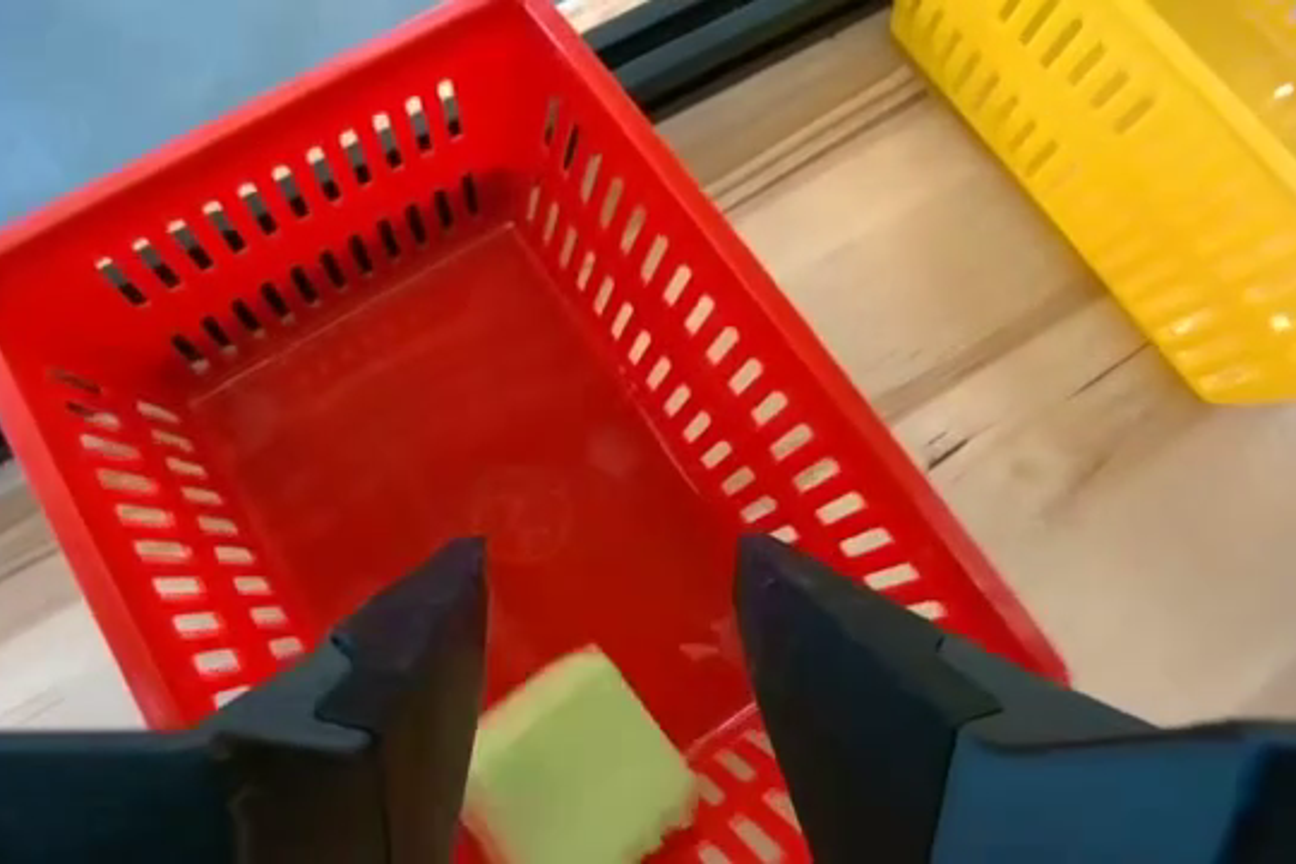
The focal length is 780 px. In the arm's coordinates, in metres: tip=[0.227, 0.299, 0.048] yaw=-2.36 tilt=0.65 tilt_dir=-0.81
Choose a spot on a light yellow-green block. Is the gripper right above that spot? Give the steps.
Light yellow-green block: at (582, 757)
Going straight down, the gripper lands at: (595, 610)
Offset right in the image ≈ -0.005 m
Offset up in the image ≈ -0.026 m
Image right, in the arm's axes = (cos(yaw), sin(yaw)) = (cos(-2.36), sin(-2.36)) = (-0.710, -0.704)
Image up, in the arm's axes = (-sin(yaw), cos(yaw)) = (0.704, -0.710)
Move = offset right · image right + offset up · image up = -0.005 · (-0.710, -0.704) + (-0.026) · (0.704, -0.710) = (-0.015, 0.022) m
Target = tip + move = (0.227, 0.299) + (-0.015, 0.022) = (0.212, 0.321) m
Length of the move = √((-0.015)² + 0.022²) = 0.027 m
Lined up (within 0.02 m)? 0.027 ≥ 0.02, so no
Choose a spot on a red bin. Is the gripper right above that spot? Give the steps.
Red bin: at (258, 166)
Going straight down, the gripper lands at: (595, 610)
Offset right in the image ≈ -0.063 m
Offset up in the image ≈ 0.073 m
Image right, in the arm's axes = (cos(yaw), sin(yaw)) = (cos(-2.36), sin(-2.36)) = (-0.710, -0.704)
Image up, in the arm's axes = (-sin(yaw), cos(yaw)) = (0.704, -0.710)
Move = offset right · image right + offset up · image up = -0.063 · (-0.710, -0.704) + 0.073 · (0.704, -0.710) = (0.096, -0.007) m
Target = tip + move = (0.227, 0.299) + (0.096, -0.007) = (0.323, 0.292) m
Length of the move = √(0.096² + (-0.007)²) = 0.096 m
Lined up (within 0.02 m)? 0.096 ≥ 0.02, so no
